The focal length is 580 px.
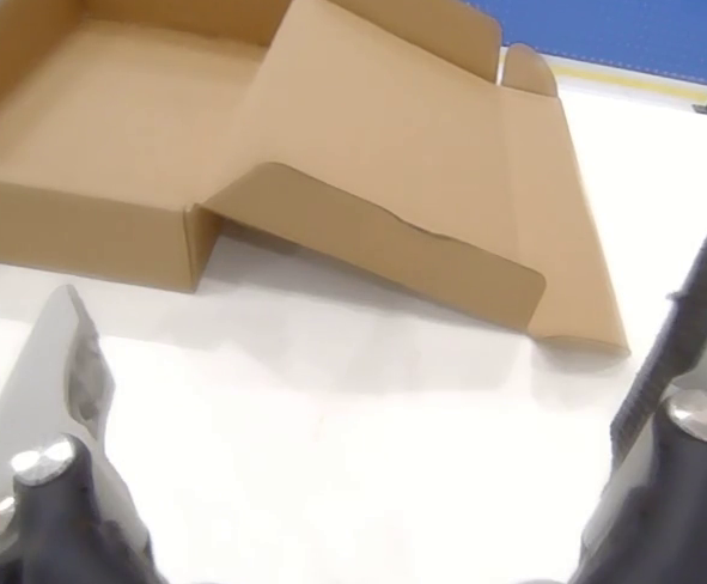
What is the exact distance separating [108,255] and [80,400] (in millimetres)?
246

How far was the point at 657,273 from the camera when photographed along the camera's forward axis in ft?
1.322

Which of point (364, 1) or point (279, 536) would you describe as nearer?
point (279, 536)

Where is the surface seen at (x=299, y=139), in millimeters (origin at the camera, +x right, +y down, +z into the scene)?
(-35, -96, 363)

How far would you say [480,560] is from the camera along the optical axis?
26.2 cm

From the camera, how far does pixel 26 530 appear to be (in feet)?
0.256

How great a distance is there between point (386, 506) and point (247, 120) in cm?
23.5

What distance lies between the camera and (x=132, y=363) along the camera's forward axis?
1.023 feet

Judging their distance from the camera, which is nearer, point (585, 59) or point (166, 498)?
point (166, 498)

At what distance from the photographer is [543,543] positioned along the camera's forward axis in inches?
10.61

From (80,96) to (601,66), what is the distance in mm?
2415

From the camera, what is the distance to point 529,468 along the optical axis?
293mm

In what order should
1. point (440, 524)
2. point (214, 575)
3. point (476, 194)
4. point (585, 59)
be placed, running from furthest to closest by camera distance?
point (585, 59)
point (476, 194)
point (440, 524)
point (214, 575)

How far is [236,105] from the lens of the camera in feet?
1.565

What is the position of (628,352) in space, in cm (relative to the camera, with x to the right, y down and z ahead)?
(16.7, 3.8, 34.3)

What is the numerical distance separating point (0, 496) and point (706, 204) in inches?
20.80

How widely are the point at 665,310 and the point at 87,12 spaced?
56.3cm

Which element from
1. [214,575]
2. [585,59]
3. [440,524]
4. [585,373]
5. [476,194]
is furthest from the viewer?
[585,59]

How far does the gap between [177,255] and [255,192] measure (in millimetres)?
65

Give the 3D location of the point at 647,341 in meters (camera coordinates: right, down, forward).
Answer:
(0.188, 0.033, 0.359)

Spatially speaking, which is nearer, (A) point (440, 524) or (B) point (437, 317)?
(A) point (440, 524)

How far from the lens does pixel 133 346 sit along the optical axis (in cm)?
31.8

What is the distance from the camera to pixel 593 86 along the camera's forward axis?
233.3 cm
